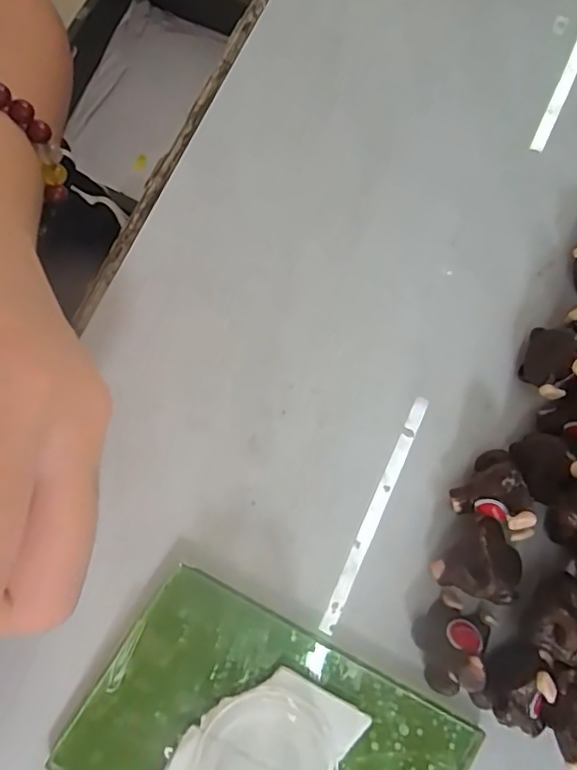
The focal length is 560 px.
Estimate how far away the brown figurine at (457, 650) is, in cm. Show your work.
Edge pixels: (449, 591), (449, 697)
True size ~ 3.0 cm
Apparent size = 697 - 591 = 106 px
Depth = focal length * true size / apparent size = 560 * 3.0 / 106 = 15.8 cm
